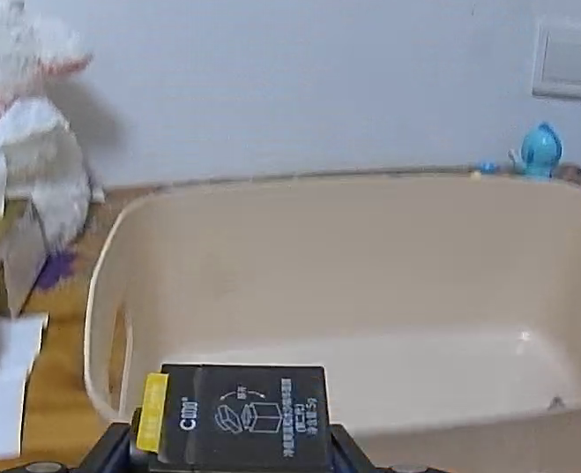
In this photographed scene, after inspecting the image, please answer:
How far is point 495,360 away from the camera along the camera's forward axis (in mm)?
423

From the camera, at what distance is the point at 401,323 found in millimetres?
435

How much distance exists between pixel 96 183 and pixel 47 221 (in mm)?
147

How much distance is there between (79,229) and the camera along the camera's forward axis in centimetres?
56.9

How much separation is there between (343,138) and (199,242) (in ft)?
1.17

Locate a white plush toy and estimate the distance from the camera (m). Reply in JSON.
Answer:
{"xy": [3, 103], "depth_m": 0.507}

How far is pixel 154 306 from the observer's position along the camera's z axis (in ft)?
1.27

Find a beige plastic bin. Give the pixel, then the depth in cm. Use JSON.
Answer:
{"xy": [413, 315], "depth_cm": 43.4}

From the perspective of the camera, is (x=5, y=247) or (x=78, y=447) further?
(x=5, y=247)

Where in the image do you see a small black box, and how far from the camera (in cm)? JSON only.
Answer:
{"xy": [242, 452], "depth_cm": 12.8}

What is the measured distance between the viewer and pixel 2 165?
18.26 inches

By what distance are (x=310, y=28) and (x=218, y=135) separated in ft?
0.48

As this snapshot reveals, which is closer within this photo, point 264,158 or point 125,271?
point 125,271

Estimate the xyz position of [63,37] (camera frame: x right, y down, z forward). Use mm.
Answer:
(-189, -172, 519)

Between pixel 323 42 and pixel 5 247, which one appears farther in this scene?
pixel 323 42

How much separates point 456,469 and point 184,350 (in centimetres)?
22.6

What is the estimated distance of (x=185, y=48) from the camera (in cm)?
62.7

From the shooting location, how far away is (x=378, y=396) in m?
0.39

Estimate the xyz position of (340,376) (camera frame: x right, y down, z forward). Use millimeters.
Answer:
(32, 87, 407)

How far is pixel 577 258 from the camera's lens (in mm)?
402
